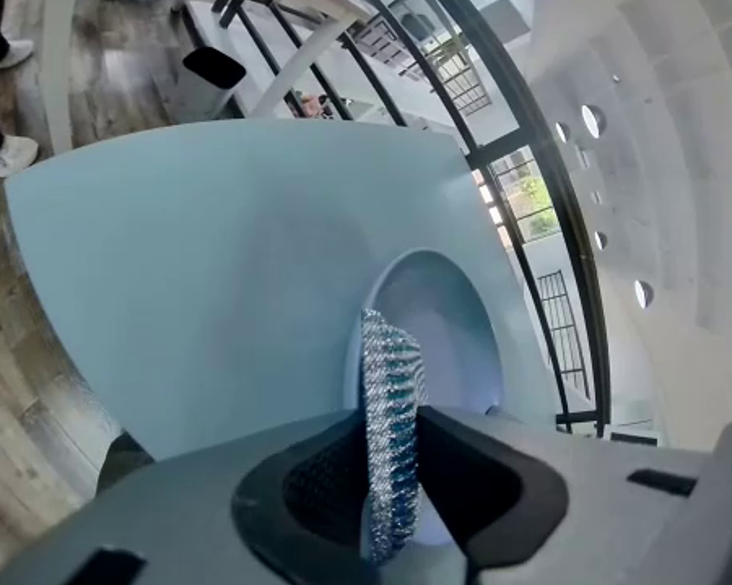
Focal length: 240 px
**Question:** How far away does the plate at pixel (444, 330) sit from the point where this was shot?
A) 113.7 centimeters
B) 53.5 centimeters
C) 25.2 centimeters
D) 11.8 centimeters
**Answer:** C

**Question:** Which would the camera see as farther away: the point at (352, 64) or the scrubber at pixel (389, 428)?
A) the point at (352, 64)
B) the scrubber at pixel (389, 428)
**Answer:** A

**Question:** Find the distance between the point at (187, 356) and the camera.
A) 9.3 centimeters
B) 19.7 centimeters
**Answer:** A

**Question:** Give me the range from the camera to the point at (479, 124).
A) 545.0 centimeters
B) 271.2 centimeters
**Answer:** A

